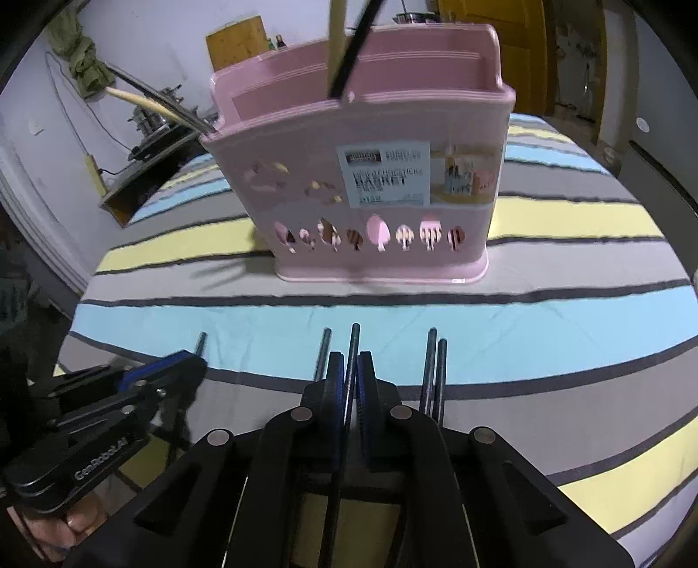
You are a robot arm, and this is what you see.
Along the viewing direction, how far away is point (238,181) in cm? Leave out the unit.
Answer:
12.3
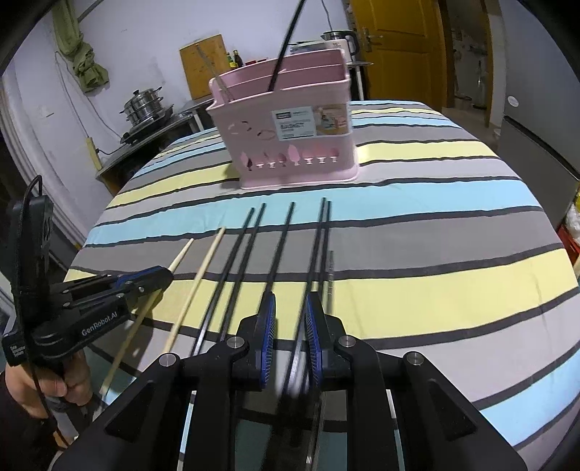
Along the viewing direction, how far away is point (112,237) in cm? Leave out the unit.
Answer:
28.7
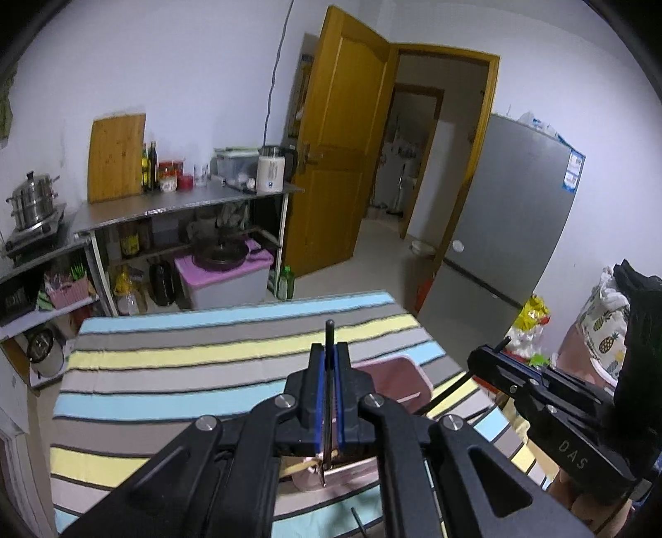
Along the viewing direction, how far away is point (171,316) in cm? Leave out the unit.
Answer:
45.0
